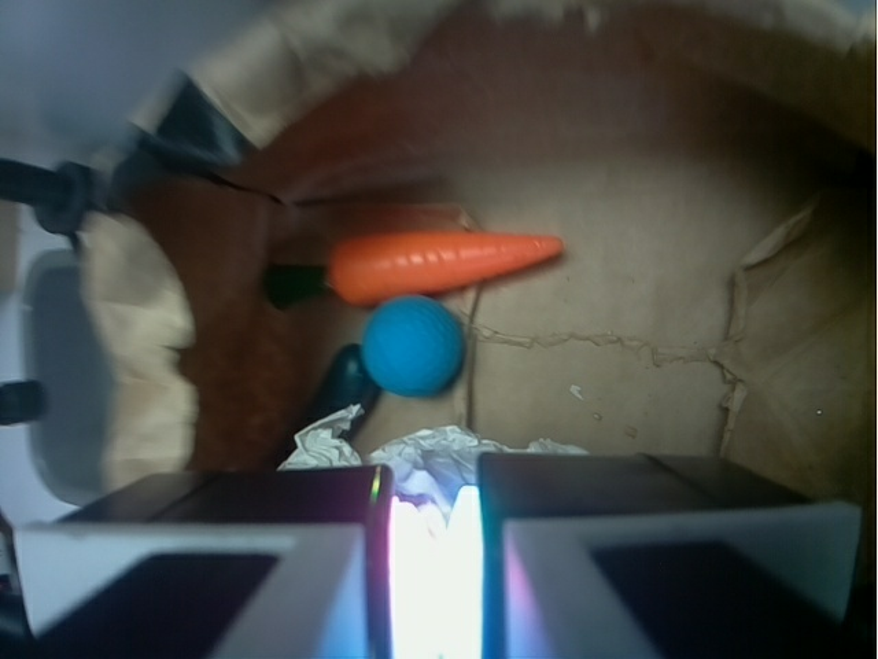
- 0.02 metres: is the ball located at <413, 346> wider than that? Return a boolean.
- True
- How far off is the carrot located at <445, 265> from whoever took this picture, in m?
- About 0.176 metres from the camera.
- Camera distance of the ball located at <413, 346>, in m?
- 0.165 metres from the camera.
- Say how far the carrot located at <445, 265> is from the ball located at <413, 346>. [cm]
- Approximately 3.5 centimetres.
